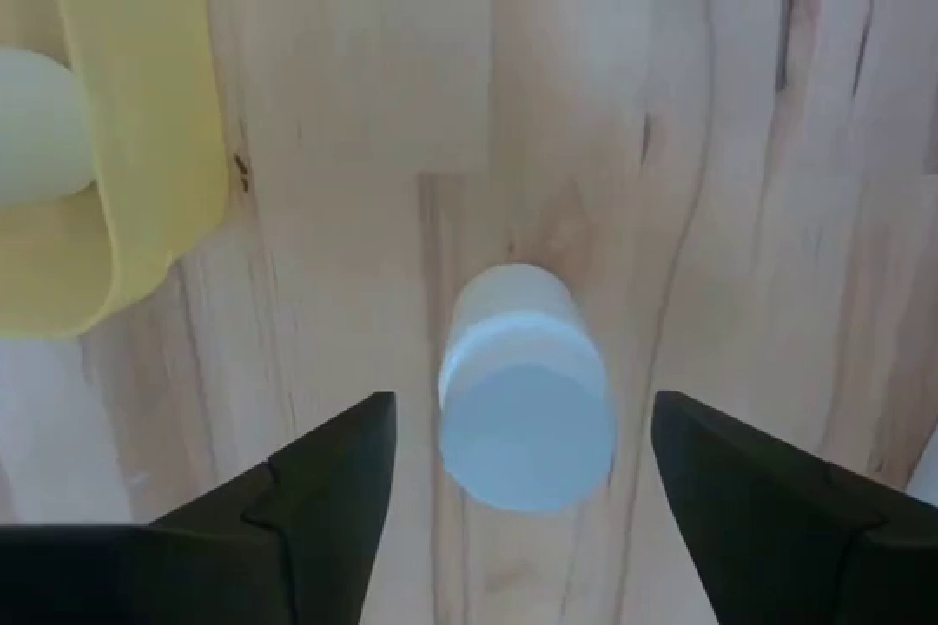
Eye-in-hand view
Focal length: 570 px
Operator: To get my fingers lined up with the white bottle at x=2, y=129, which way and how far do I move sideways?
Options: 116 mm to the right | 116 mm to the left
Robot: 116 mm to the left
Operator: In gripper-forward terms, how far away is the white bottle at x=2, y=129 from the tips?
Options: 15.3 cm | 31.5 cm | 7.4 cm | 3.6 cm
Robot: 3.6 cm
